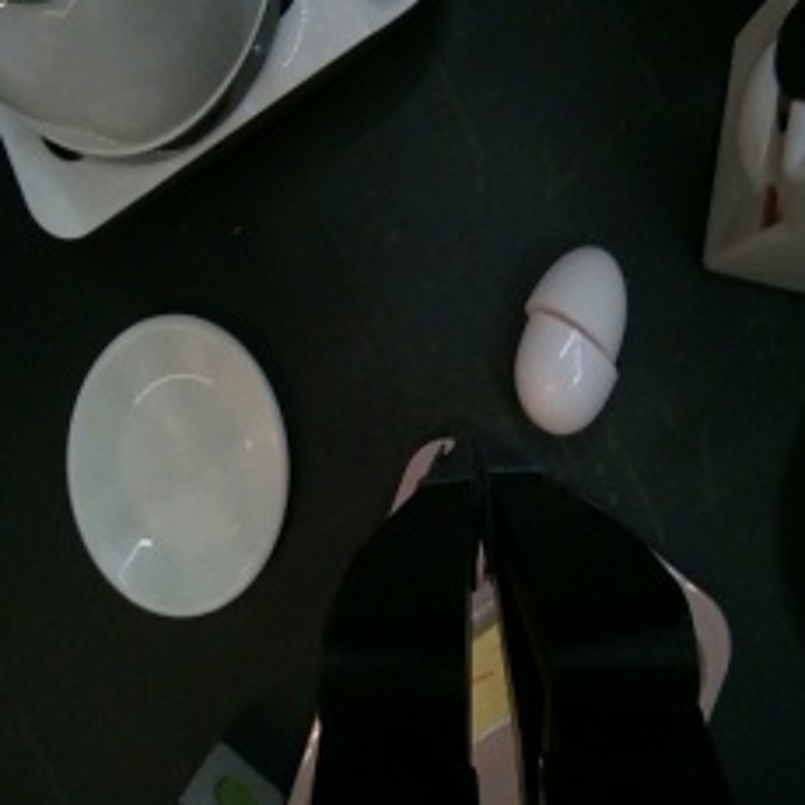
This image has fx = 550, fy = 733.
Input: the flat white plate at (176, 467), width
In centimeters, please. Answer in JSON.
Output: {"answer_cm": 10.4}
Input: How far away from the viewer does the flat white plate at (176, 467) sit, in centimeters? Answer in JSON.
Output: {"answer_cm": 25.1}
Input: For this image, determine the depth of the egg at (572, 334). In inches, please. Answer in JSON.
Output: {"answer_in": 8.5}
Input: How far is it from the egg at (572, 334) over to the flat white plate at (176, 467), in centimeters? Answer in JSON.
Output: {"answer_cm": 18.2}
